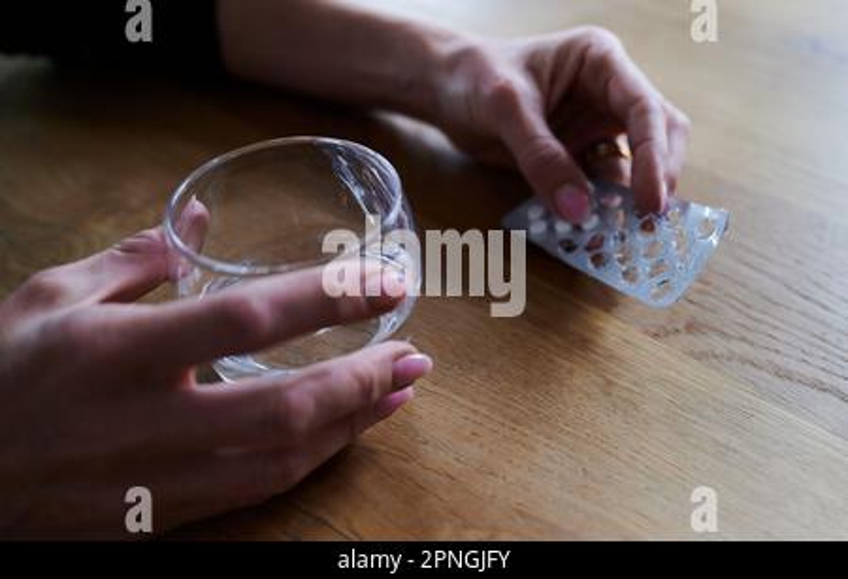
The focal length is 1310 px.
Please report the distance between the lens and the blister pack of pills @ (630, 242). 47.8 cm.
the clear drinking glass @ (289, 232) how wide About 8.3 cm, judging by the image.
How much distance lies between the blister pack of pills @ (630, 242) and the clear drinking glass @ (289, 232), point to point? That's roughly 12.5 cm.
